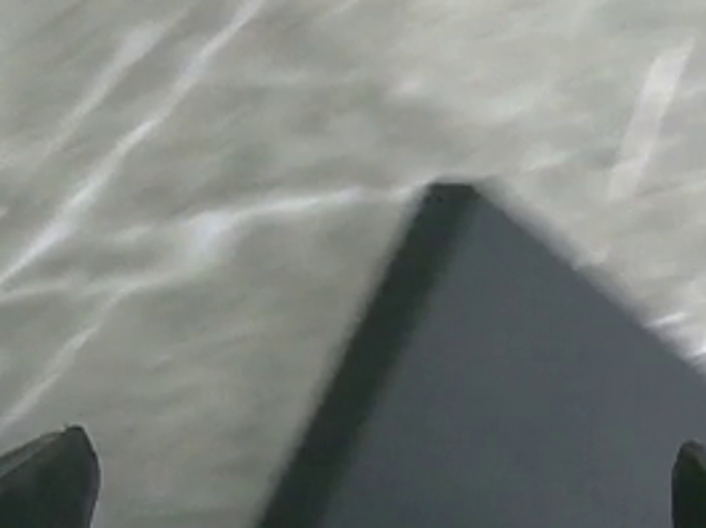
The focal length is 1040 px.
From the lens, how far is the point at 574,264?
0.882ft

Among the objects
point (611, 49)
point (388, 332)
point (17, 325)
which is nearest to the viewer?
point (17, 325)

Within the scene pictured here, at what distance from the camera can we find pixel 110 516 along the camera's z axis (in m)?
0.23

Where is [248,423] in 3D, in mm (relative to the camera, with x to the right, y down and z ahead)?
(-25, 38, 247)

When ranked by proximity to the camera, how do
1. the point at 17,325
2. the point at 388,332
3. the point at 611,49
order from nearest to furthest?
1. the point at 17,325
2. the point at 388,332
3. the point at 611,49

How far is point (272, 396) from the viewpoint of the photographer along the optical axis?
25.0 cm

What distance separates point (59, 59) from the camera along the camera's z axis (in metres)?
0.22

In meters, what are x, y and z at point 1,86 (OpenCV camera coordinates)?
(-0.069, -0.035, 0.212)

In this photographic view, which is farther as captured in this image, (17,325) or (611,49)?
(611,49)

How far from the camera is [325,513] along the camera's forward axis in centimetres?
23.4

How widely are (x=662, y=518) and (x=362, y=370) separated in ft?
0.36

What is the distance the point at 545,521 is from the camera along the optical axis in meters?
0.27

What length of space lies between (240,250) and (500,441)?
81 mm

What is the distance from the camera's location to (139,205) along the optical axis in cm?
22.9

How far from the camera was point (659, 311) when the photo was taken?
1.069 ft

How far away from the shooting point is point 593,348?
27.4 centimetres

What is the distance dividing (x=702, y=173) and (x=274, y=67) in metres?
0.16

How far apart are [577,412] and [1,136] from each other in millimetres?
157

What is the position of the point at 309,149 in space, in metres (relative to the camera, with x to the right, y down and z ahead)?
(-0.010, -0.027, 0.251)

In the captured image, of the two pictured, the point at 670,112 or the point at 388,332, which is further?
the point at 670,112

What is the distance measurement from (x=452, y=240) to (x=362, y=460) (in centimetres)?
5.7

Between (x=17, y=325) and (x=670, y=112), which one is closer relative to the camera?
(x=17, y=325)

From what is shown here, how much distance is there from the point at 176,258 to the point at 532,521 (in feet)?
0.38
